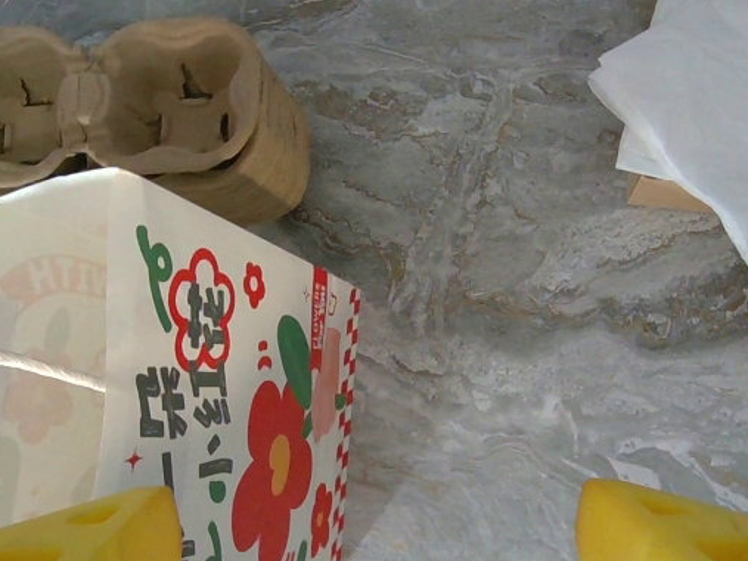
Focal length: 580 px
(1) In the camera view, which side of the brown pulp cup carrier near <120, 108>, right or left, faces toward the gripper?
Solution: right
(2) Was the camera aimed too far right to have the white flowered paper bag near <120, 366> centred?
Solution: yes
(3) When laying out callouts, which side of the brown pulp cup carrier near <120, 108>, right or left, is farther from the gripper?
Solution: left
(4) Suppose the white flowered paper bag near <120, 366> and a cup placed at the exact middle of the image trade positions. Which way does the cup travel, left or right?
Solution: left
